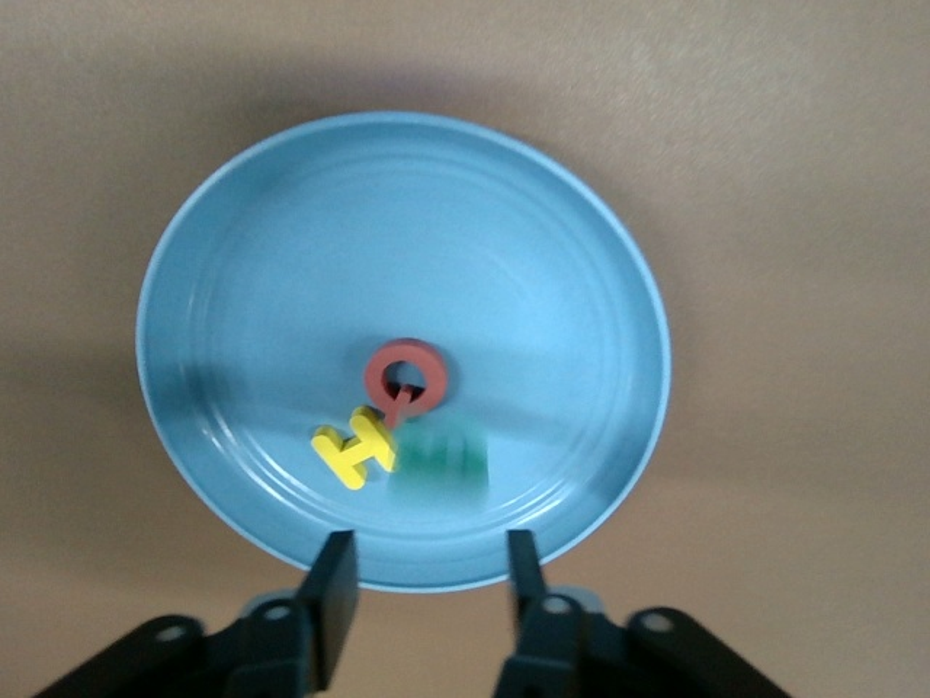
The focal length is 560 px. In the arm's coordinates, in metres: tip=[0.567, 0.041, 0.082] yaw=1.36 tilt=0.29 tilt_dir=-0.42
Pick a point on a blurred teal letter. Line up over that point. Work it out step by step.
Blurred teal letter: pixel (442, 460)
Going straight down, the gripper lands at: (451, 422)
Offset right in the image: about -0.004 m
Offset up in the image: about -0.018 m
Image right, in the arm's axes = (cos(yaw), sin(yaw)) = (cos(1.36), sin(1.36)) = (0.209, 0.978)
Image up, in the arm's axes = (-sin(yaw), cos(yaw)) = (-0.978, 0.209)
Move = offset right * image right + offset up * image up = -0.004 * (0.209, 0.978) + (-0.018) * (-0.978, 0.209) = (0.017, -0.008) m
Target = tip + move = (0.567, 0.041) + (0.017, -0.008) = (0.584, 0.033) m
Length of the move = sqrt(0.017^2 + (-0.008)^2) = 0.019 m
Already lined up (within 0.02 m)? 0.019 < 0.02, so yes
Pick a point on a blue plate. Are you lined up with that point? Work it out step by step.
Blue plate: pixel (292, 263)
Going straight down, the gripper lands at: (451, 422)
Offset right in the image: about -0.058 m
Offset up in the image: about 0.068 m
Image right, in the arm's axes = (cos(yaw), sin(yaw)) = (cos(1.36), sin(1.36)) = (0.209, 0.978)
Image up, in the arm's axes = (-sin(yaw), cos(yaw)) = (-0.978, 0.209)
Move = offset right * image right + offset up * image up = -0.058 * (0.209, 0.978) + 0.068 * (-0.978, 0.209) = (-0.079, -0.043) m
Target = tip + move = (0.567, 0.041) + (-0.079, -0.043) = (0.488, -0.002) m
Length of the move = sqrt((-0.079)^2 + (-0.043)^2) = 0.090 m
Lined up (within 0.02 m)? 0.090 >= 0.02, so no
